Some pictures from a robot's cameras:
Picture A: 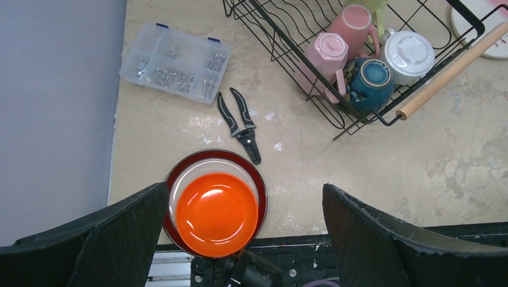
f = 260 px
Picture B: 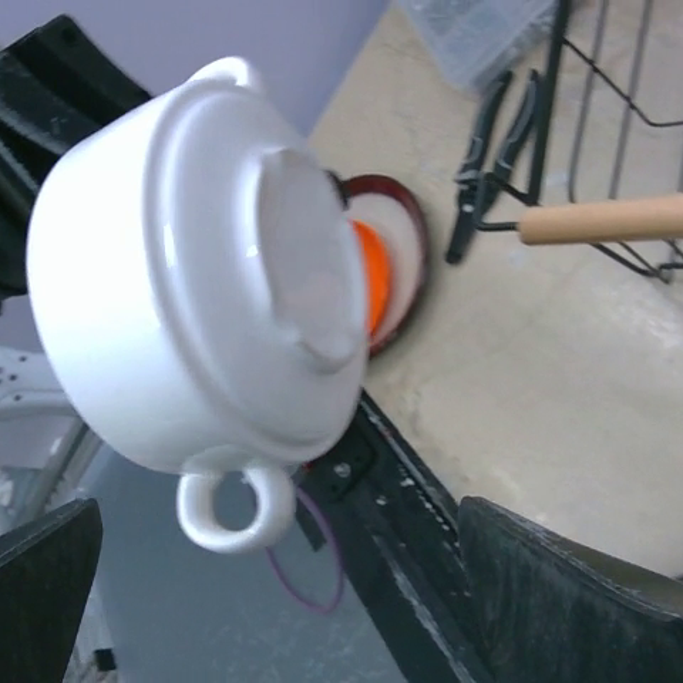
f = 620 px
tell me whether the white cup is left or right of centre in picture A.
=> right
